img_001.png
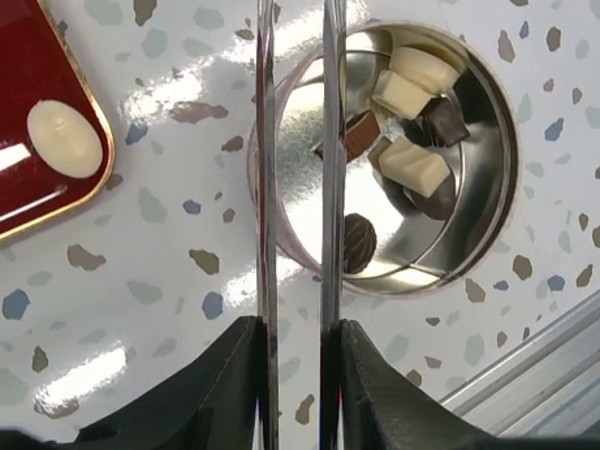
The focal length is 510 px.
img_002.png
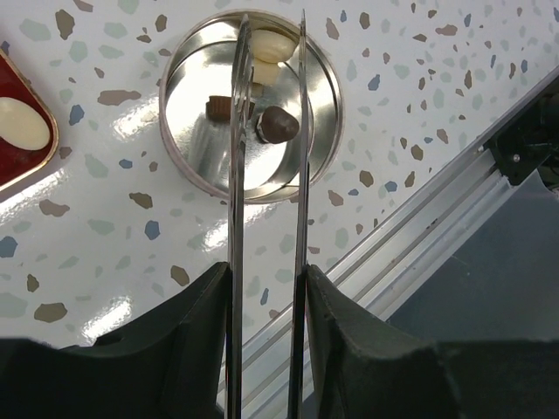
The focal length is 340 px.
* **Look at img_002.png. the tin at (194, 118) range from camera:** 280 mm
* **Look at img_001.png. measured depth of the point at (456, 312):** 332 mm
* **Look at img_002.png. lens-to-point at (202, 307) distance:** 93 mm
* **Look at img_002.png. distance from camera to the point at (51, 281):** 257 mm
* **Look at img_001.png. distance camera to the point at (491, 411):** 343 mm
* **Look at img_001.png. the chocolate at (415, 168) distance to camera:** 275 mm
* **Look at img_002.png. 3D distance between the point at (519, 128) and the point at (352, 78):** 227 mm
